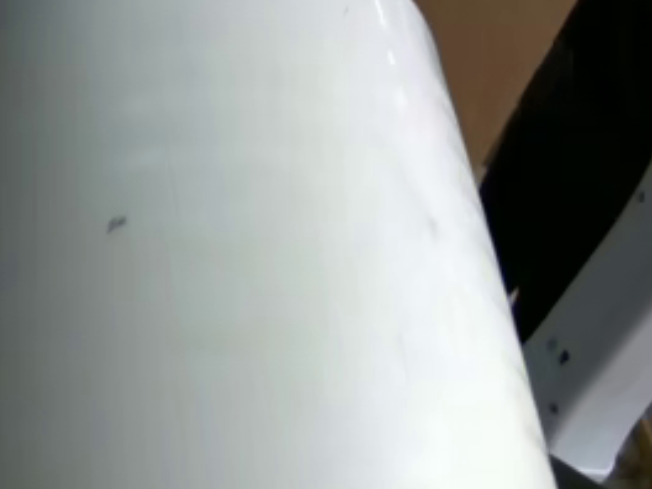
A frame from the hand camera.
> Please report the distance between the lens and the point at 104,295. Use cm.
It's 6.8 cm away.
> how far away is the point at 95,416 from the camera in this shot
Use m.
Roughly 0.064 m.
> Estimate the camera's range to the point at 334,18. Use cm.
Close to 9.1 cm.
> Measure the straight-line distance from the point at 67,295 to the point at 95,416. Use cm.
They're about 1.2 cm apart.
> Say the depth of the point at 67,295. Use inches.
2.7 in or so.
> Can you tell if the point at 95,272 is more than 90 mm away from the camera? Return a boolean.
false
